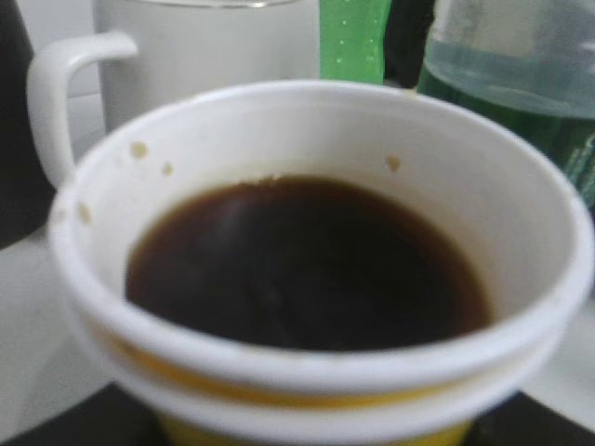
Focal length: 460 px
In the image from the wrist camera, what shift lines the gripper up on the cup at (434, 157)?
Jog 2.6 centimetres to the right and 5.2 centimetres up.
